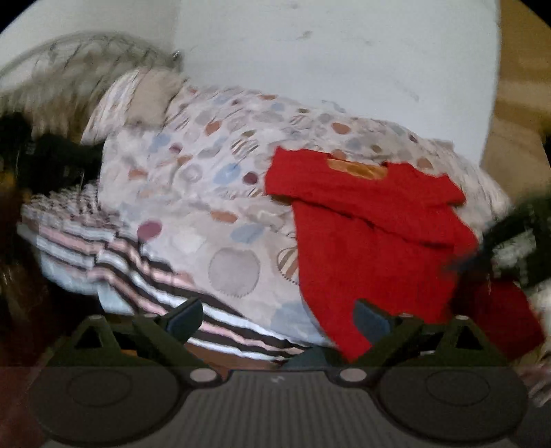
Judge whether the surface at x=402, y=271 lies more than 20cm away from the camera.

Yes.

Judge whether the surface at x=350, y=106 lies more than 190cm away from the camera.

No.

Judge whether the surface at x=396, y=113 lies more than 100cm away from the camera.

Yes.

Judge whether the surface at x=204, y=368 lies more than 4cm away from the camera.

Yes.

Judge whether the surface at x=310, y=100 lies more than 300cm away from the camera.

No.

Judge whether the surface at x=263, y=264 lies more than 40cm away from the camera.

No.

